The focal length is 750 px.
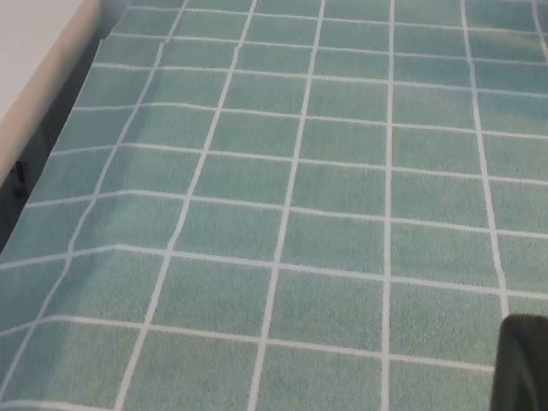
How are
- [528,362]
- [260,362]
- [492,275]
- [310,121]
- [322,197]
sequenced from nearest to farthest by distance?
[528,362] → [260,362] → [492,275] → [322,197] → [310,121]

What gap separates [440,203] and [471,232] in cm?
2.2

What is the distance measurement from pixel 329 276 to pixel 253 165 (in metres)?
0.083

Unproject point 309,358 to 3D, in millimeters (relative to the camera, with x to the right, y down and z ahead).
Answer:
(13, 57, 285)

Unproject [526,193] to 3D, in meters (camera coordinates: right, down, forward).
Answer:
(0.119, -0.006, 0.358)

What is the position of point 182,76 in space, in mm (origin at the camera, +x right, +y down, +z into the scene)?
(-53, -76, 438)

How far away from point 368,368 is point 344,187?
0.105 metres

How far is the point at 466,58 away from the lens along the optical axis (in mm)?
453

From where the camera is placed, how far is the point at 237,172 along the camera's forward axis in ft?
1.211

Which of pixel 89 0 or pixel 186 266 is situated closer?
pixel 186 266

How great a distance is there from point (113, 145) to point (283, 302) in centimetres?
13.8

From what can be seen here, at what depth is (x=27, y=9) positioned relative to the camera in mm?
497

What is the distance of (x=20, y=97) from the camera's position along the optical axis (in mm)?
419

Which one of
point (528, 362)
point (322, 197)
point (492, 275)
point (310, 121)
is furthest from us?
point (310, 121)

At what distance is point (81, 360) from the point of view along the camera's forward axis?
283 millimetres

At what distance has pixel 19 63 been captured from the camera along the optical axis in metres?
0.442

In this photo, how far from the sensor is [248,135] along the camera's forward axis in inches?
15.48

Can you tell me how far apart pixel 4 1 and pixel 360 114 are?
0.261 meters

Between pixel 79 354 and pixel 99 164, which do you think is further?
pixel 99 164

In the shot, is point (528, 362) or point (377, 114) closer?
point (528, 362)

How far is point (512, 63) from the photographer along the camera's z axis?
0.448 meters

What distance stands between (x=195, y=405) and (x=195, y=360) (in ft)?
0.062

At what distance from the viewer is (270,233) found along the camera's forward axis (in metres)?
0.336
